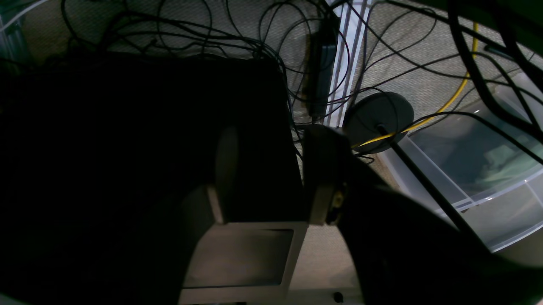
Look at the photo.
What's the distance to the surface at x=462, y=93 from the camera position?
Maybe 28.8 inches.
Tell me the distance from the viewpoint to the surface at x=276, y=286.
Roughly 13.5 inches from the viewpoint.
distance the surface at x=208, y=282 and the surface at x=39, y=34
~26.9 inches
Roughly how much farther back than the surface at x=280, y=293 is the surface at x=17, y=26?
5.9 inches.
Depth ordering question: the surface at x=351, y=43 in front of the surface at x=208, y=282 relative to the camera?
No.
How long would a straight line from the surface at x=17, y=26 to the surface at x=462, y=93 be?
Estimated: 47.6 inches.
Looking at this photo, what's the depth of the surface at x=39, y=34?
20.7 inches from the camera.
